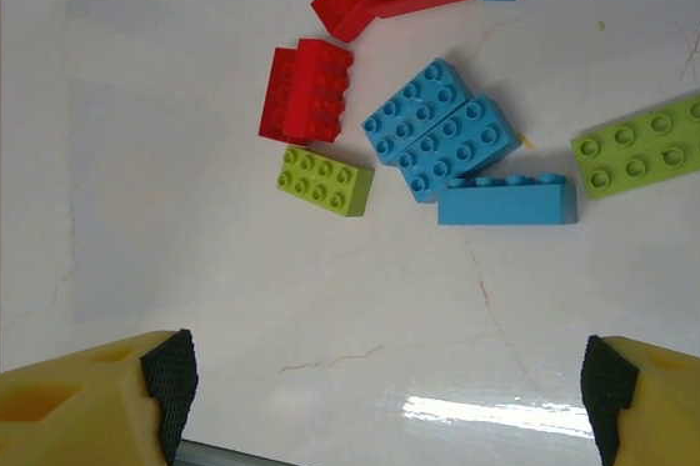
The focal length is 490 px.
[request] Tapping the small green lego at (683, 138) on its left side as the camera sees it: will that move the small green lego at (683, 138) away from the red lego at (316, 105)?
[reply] Yes
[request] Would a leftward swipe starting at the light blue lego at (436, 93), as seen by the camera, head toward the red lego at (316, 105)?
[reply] Yes
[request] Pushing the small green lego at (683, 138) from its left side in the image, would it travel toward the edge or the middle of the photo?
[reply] The edge
